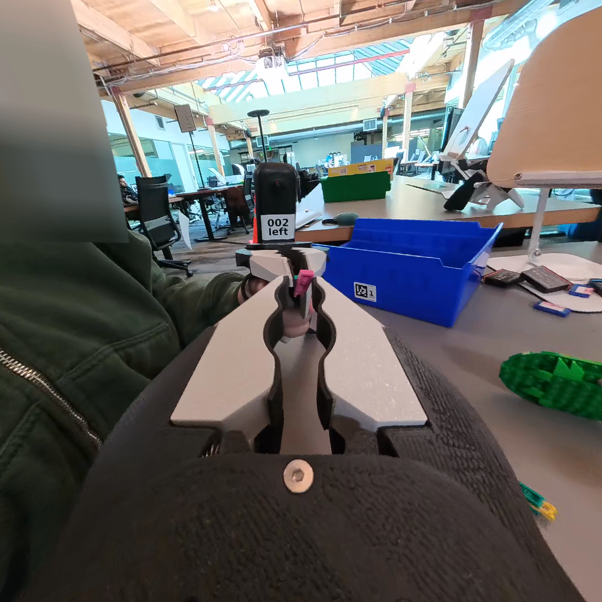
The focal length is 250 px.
What's the camera depth reading for the point at (41, 465)? Roughly is fine.
=> 6 inches
Okay, the point at (249, 5) versus the point at (484, 293): which one's closer to the camera?
=> The point at (484, 293)
Depth estimate for the point at (400, 298), please. Roughly is fine.
=> 15 inches
